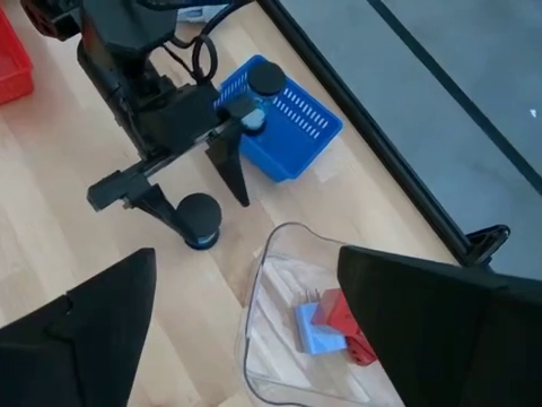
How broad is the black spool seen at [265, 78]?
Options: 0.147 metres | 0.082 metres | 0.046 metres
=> 0.046 metres
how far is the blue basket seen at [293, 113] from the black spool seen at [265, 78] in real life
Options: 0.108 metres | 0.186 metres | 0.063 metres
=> 0.108 metres
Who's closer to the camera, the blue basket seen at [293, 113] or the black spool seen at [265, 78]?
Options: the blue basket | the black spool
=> the black spool
